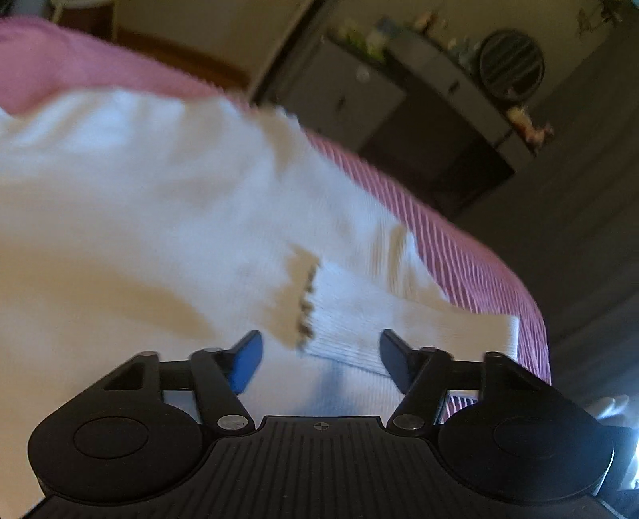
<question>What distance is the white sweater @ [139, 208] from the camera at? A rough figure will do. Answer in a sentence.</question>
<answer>The distance from the camera to the white sweater @ [139, 208] comes out to 18 cm.</answer>
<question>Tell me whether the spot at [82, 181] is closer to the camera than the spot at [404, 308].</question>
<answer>Yes</answer>
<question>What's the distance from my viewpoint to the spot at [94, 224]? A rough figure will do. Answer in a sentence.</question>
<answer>From the lens, the spot at [94, 224] is about 16 cm away.</answer>
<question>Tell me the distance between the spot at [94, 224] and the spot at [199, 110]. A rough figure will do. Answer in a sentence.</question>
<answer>In the real scene, the spot at [94, 224] and the spot at [199, 110] are separated by 17 cm, point to point.</answer>
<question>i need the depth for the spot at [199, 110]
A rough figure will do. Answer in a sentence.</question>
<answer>From where the picture was taken, the spot at [199, 110] is about 26 cm away.</answer>
